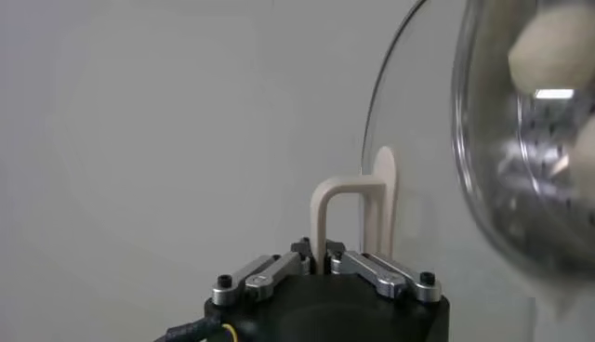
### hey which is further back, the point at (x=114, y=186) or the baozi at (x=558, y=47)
point at (x=114, y=186)

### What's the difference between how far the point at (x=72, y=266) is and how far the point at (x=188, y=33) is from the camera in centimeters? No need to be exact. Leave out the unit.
11

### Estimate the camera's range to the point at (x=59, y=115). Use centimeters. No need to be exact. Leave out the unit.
58

